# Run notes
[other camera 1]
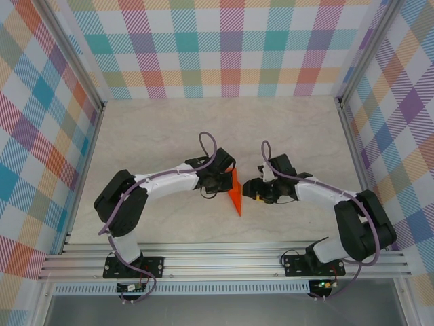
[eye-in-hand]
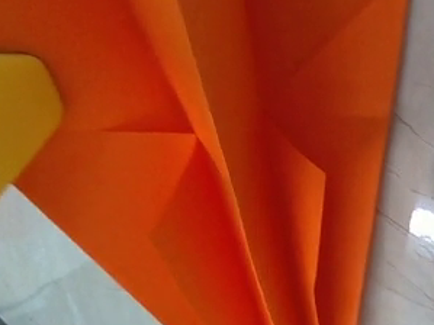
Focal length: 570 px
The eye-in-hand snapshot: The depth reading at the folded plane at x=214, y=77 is twelve centimetres.
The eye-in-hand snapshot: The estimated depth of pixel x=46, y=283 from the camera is thirty-two centimetres.
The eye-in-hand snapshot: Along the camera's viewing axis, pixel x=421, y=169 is twelve centimetres out.
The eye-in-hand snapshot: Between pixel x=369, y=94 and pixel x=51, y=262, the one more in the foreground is pixel x=369, y=94.
